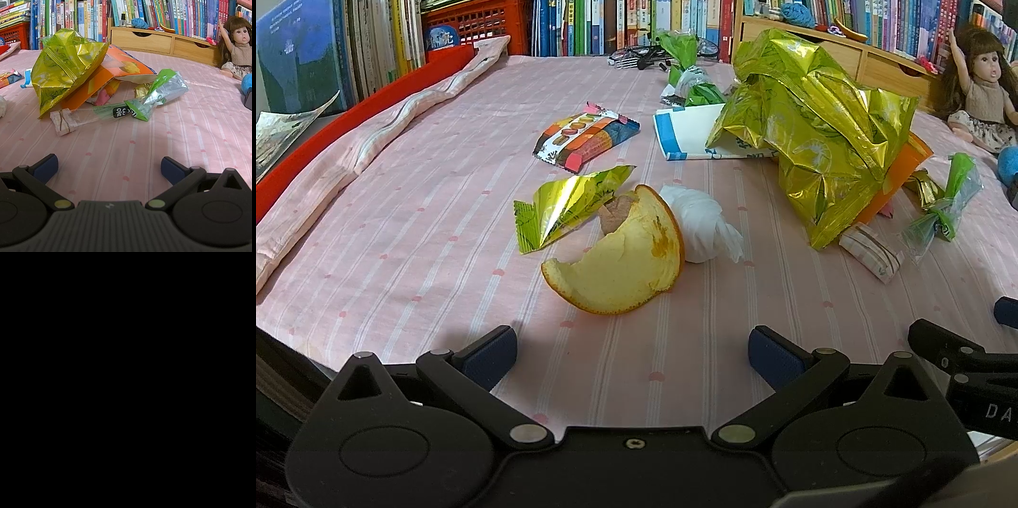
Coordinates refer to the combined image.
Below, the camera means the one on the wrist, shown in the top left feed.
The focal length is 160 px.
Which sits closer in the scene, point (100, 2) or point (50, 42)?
point (50, 42)

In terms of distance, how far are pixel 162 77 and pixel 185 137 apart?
88mm

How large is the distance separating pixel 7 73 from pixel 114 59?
0.25 meters

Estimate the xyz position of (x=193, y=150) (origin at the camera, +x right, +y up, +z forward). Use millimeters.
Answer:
(80, -29, 176)

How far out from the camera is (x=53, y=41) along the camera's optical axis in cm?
22.2

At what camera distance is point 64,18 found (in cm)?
52.6

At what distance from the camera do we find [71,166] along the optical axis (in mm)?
145

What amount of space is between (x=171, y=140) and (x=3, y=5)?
1.14 m

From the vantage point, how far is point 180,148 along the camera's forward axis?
177mm

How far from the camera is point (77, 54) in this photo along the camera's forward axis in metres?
0.20

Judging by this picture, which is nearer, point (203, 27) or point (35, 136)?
point (35, 136)

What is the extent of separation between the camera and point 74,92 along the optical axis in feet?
0.69

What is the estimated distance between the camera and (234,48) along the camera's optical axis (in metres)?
0.43

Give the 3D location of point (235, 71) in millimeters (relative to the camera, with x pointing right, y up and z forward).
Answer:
(403, 190, 458)

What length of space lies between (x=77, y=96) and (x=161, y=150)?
0.13 metres

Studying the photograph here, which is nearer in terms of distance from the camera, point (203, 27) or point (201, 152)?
point (201, 152)

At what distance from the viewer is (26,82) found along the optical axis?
0.28 m
